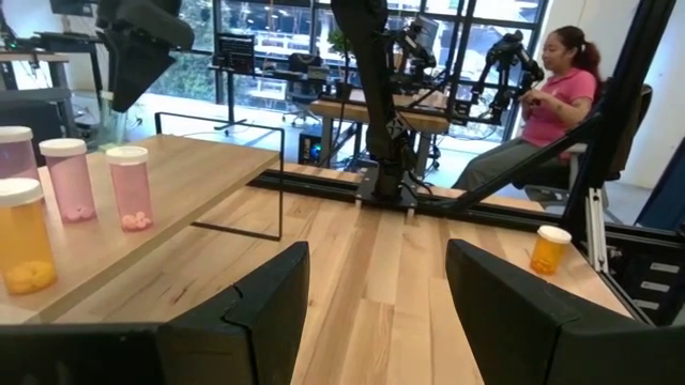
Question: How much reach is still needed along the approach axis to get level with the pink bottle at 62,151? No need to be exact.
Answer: 15cm

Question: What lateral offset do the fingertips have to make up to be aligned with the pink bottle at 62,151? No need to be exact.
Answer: left by 22cm

